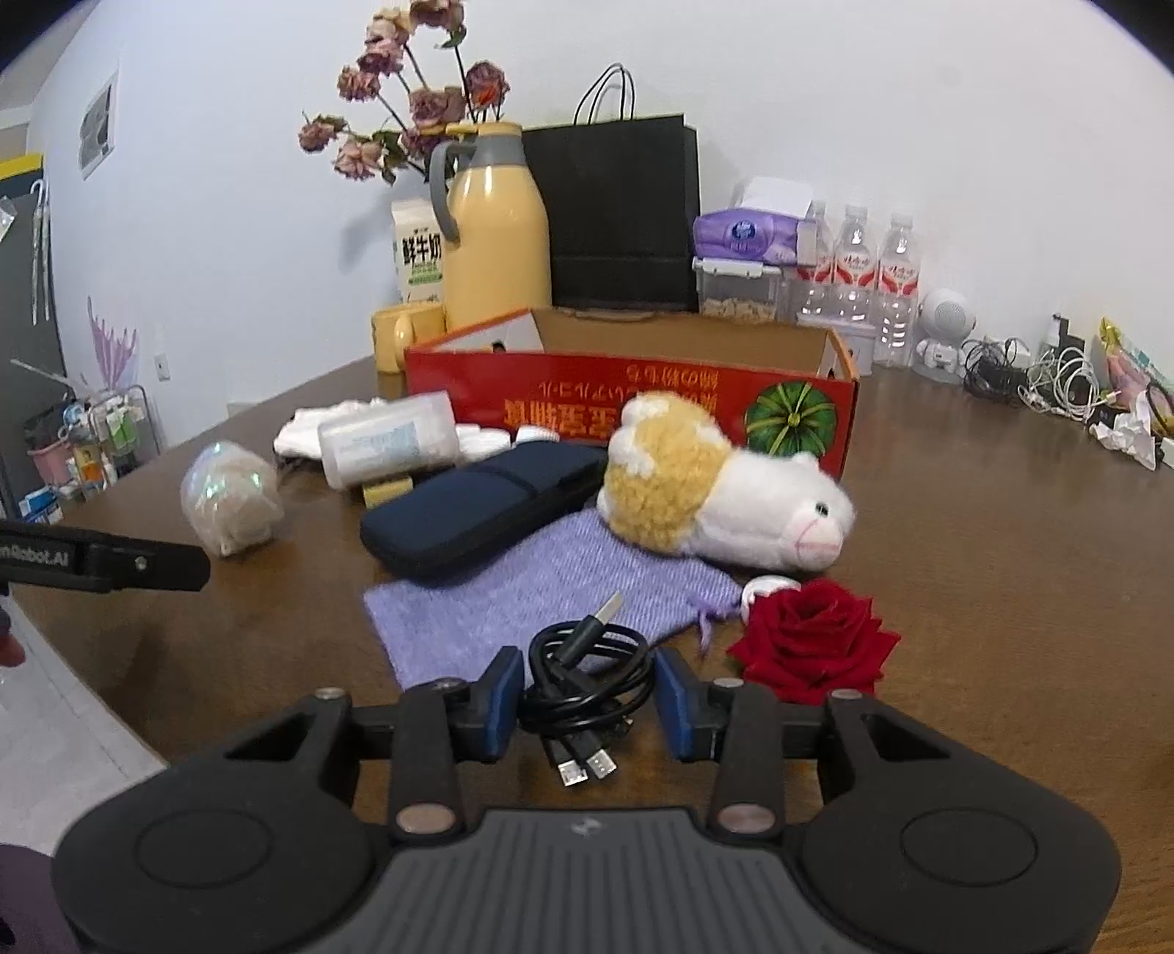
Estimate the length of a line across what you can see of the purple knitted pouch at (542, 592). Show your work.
True size: about 15.1 cm
Endpoints: (370, 617), (713, 568)
Size in pixels = sqrt((713 - 370)^2 + (617 - 568)^2) = 346 px
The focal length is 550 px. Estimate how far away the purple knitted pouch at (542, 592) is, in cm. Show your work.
Distance = focal length * true size / size in pixels = 550 * 15.1 / 346 = 24.0 cm
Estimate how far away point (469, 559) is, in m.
0.238
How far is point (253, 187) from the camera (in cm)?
89.2
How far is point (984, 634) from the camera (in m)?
0.200
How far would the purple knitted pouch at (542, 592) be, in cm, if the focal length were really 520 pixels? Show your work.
Distance = focal length * true size / size in pixels = 520 * 15.1 / 346 = 22.7 cm
